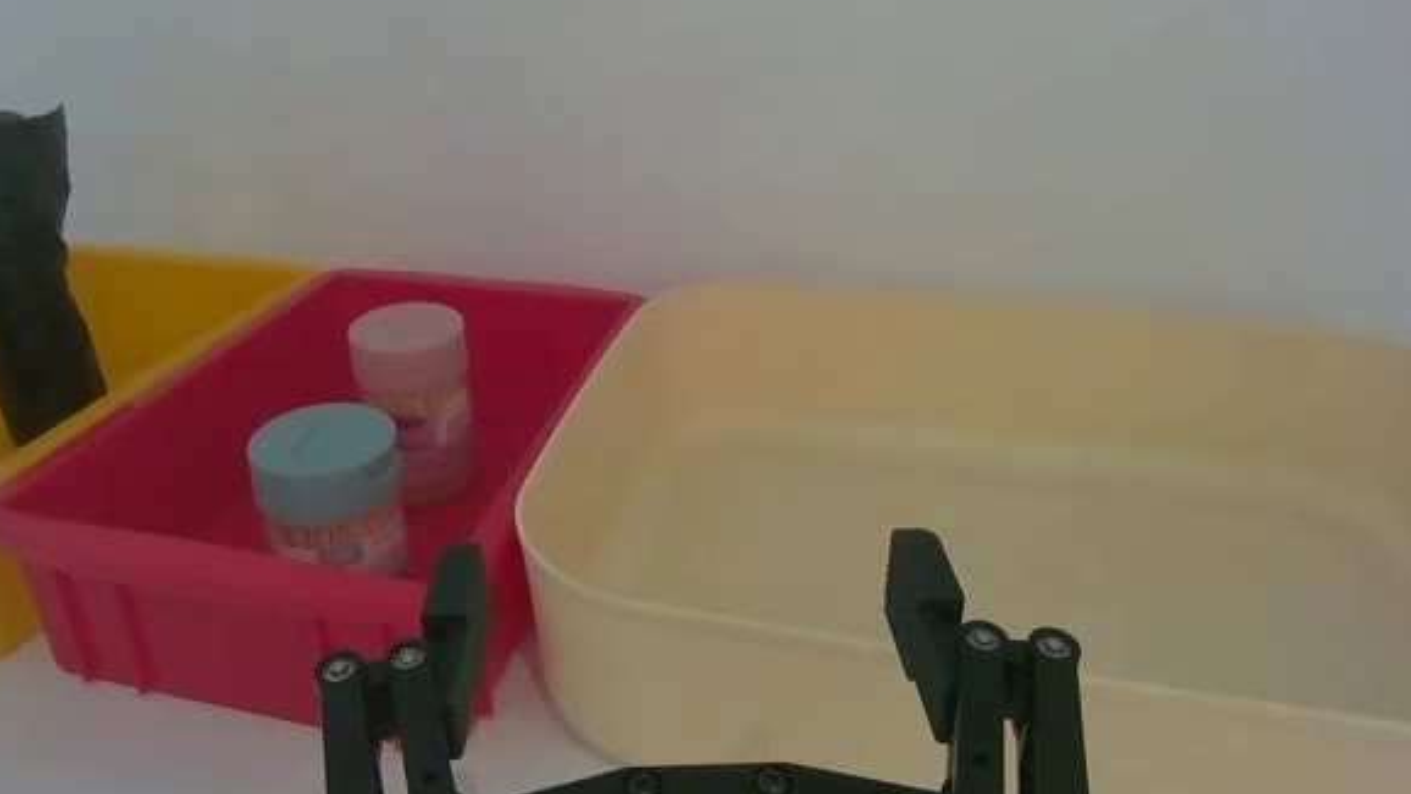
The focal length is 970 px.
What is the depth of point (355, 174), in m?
0.562
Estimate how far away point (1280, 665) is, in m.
0.346
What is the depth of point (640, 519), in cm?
42.6
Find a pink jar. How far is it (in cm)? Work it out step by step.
Pixel: (406, 348)
Opposite edges: (401, 303), (430, 502)
Span in the image = sqrt((430 - 401)**2 + (502 - 303)**2) = 201 px
Physical span ~ 8.9 cm
Distance = focal length * physical span / span in the image = 970 * 8.9 / 201 = 43.0 cm
